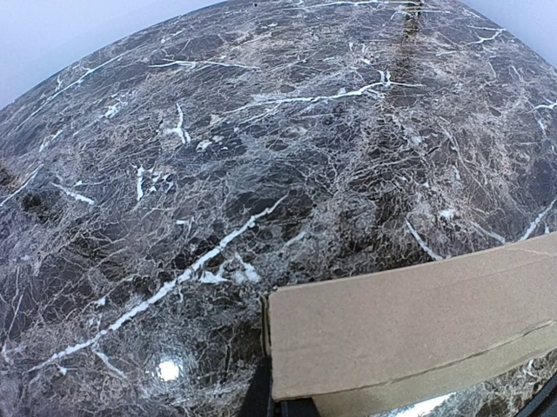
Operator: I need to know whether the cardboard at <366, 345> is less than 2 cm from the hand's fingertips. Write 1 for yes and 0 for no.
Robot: 0
